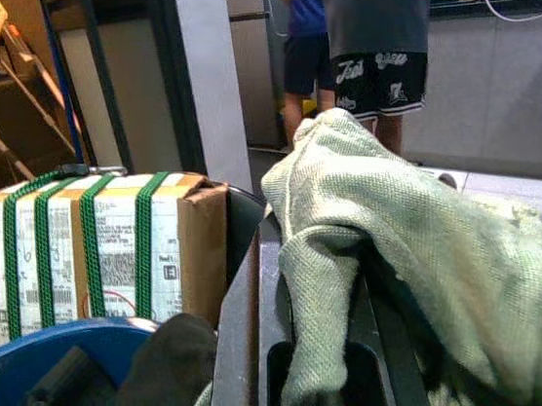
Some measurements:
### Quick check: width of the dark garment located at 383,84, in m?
0.167

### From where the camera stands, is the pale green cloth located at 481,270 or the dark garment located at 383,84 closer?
pale green cloth

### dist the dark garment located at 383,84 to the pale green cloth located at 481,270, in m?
1.060

